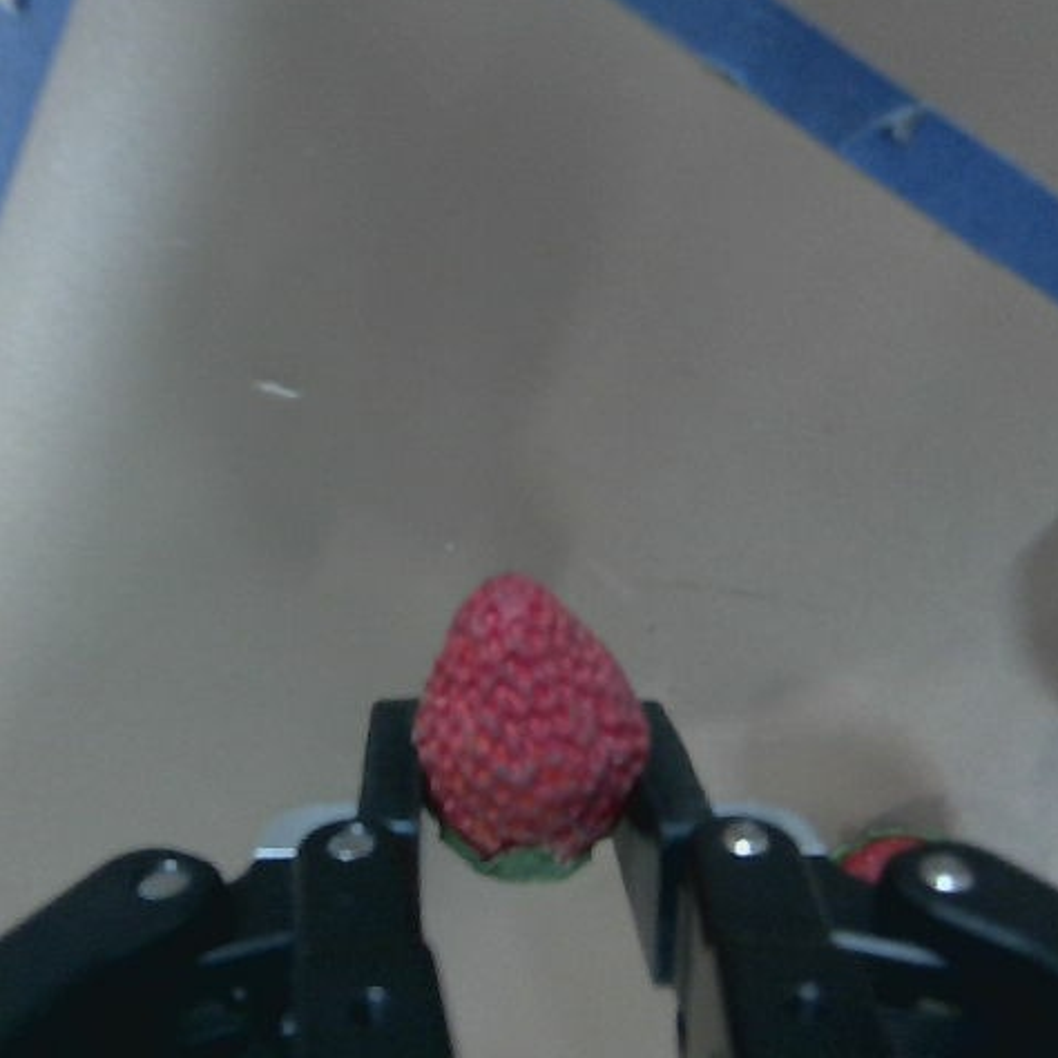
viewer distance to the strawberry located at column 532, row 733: 13 centimetres
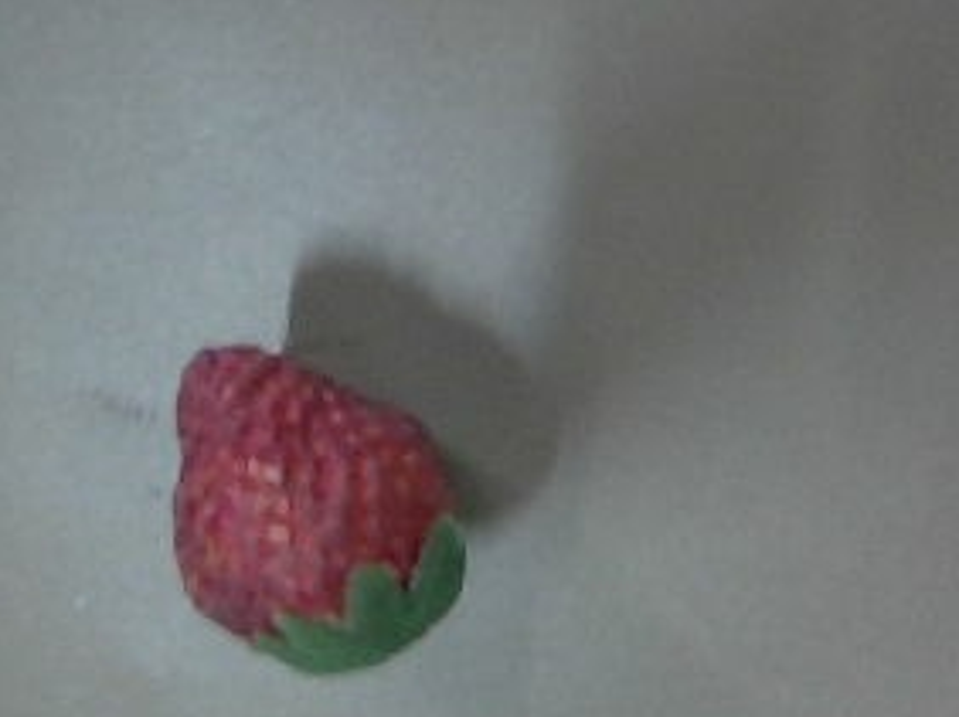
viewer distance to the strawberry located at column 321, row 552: 17 centimetres
